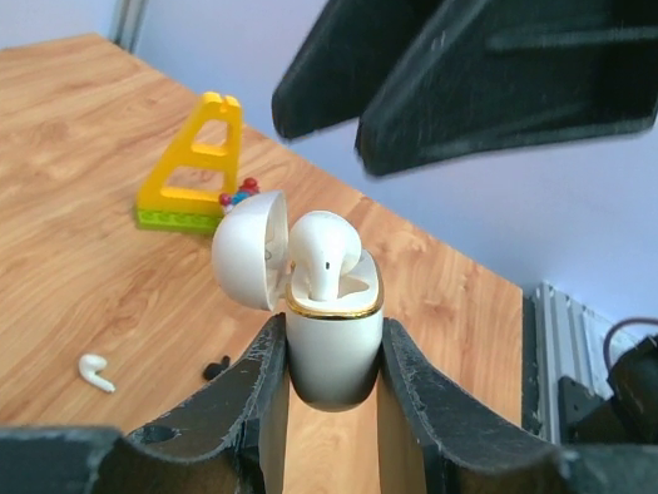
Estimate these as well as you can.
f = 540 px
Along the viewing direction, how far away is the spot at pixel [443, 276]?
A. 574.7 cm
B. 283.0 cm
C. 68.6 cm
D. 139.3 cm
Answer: C
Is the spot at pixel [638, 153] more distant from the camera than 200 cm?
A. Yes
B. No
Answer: B
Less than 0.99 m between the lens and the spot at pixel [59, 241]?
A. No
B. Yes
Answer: B
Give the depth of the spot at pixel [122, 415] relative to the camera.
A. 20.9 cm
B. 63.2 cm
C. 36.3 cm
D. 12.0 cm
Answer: C
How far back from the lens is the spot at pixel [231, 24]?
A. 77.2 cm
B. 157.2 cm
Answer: A
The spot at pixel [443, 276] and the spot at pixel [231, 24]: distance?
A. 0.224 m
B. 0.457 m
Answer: B
